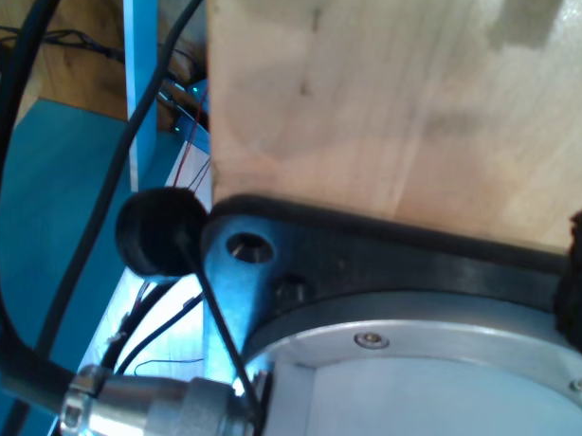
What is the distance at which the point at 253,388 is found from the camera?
0.153 meters

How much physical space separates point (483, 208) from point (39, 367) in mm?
131

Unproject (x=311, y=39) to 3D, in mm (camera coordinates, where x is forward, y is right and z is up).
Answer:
(104, 4, 32)

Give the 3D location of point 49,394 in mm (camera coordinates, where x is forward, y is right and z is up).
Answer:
(165, -69, -50)

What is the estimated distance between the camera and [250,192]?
0.136m

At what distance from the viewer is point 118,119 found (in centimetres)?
121.2

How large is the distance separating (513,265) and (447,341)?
24 mm

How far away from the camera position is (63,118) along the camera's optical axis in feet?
3.908

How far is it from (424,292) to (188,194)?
0.066 m

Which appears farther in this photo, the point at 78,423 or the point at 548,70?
the point at 78,423

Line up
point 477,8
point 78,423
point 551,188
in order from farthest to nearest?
point 78,423
point 551,188
point 477,8

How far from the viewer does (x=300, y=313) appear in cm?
14.5

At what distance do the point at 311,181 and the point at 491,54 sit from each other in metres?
0.046

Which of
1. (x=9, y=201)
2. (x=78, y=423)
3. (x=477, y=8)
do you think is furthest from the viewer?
(x=9, y=201)

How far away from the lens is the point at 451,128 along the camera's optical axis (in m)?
0.113

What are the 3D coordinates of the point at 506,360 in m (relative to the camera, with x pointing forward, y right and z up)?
(0.140, 0.052, -0.034)

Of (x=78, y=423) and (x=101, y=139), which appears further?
(x=101, y=139)

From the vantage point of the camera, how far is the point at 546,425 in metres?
0.134

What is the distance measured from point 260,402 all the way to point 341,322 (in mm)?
31

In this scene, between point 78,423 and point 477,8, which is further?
point 78,423

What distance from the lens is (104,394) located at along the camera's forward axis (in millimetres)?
151

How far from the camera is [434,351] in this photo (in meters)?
0.141

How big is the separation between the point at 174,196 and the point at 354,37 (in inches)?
2.72
